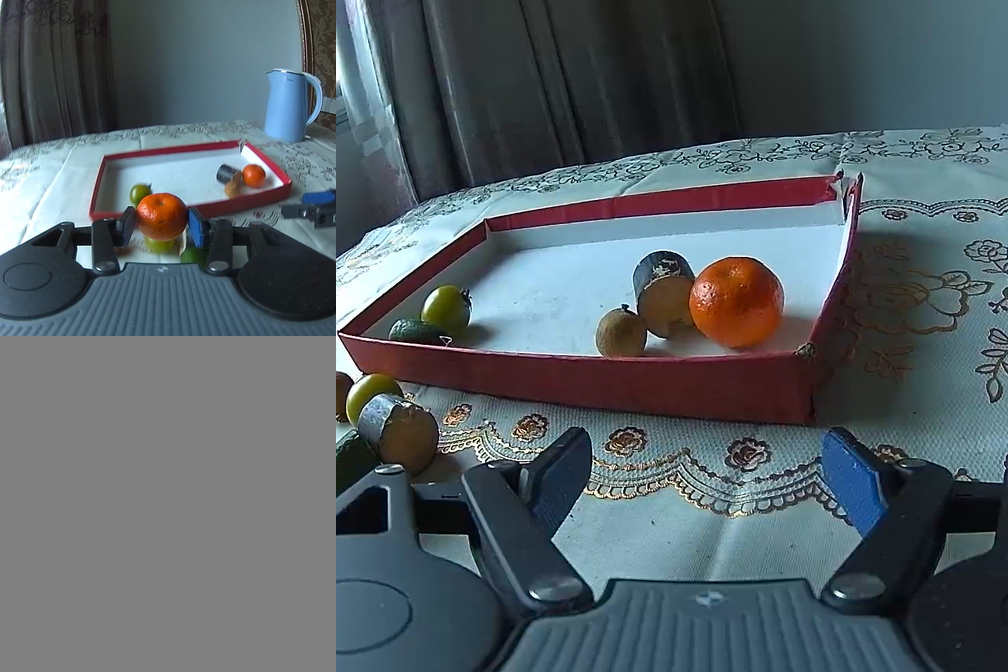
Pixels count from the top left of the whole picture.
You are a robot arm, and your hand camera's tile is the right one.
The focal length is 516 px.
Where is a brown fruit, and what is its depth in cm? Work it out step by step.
Location: (621, 329)
Edge pixels: (596, 331), (646, 331)
Size in pixels = 646 - 596 = 50 px
True size ≈ 2.5 cm
Depth = focal length · true size / size in pixels = 516 · 2.5 / 50 = 25.8 cm
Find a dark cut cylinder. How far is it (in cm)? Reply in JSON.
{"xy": [396, 430], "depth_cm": 19.9}
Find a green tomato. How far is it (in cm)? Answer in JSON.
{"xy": [446, 307], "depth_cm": 30.2}
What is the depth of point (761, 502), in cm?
16.9
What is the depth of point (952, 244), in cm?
29.7
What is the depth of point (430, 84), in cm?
75.9
